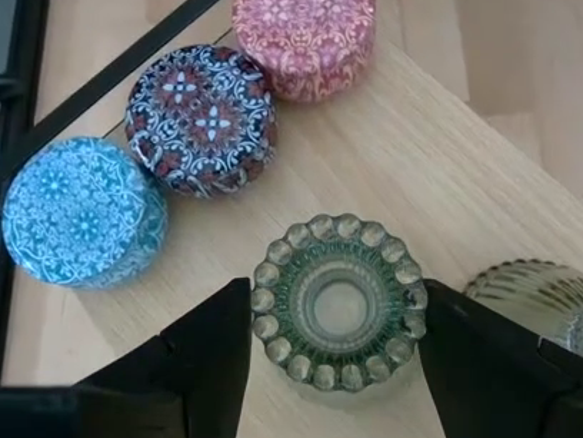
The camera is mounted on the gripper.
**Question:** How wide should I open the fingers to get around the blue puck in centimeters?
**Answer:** About 6.5 cm.

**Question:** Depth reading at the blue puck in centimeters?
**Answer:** About 18.4 cm.

